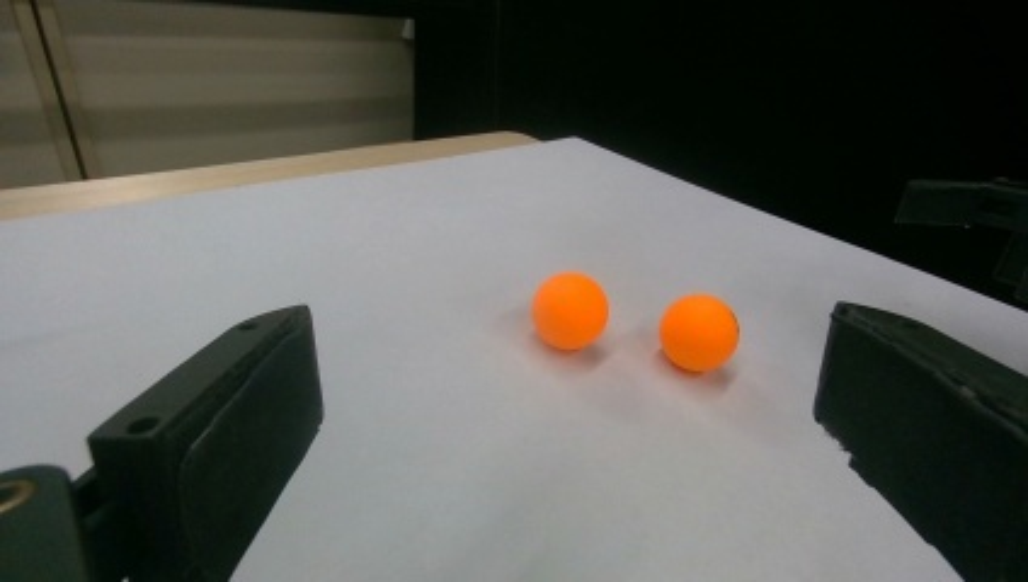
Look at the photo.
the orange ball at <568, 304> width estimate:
38 millimetres
